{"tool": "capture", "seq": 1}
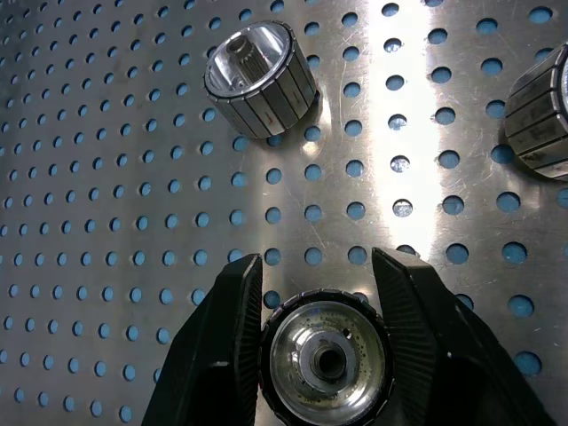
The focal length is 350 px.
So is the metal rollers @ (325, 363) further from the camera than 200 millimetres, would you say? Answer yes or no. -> No.
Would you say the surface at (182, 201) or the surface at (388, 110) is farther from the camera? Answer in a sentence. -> The surface at (182, 201), it's more distant.
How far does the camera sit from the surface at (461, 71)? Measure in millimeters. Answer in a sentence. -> I'd say 129 millimetres.
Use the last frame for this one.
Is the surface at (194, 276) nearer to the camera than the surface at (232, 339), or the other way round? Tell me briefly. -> Going with the surface at (232, 339).
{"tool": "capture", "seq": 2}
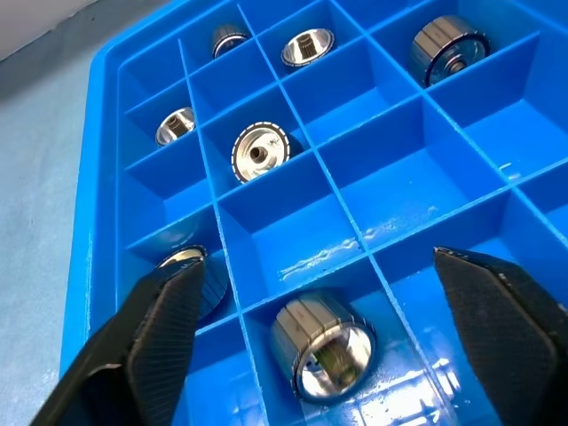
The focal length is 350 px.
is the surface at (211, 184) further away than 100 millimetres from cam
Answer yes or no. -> Yes.
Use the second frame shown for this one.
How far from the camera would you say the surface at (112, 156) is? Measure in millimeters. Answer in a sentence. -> The surface at (112, 156) sits about 194 millimetres away.
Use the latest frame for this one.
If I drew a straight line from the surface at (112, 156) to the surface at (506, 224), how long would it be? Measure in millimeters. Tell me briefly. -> Roughly 193 millimetres.
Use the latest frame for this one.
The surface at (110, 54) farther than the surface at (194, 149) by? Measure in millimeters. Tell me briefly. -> Just about 50 millimetres.
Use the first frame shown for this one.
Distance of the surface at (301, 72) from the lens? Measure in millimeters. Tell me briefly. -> Somewhere near 132 millimetres.
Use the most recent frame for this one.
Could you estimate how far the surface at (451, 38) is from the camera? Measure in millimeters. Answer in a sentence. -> The depth is 159 millimetres.
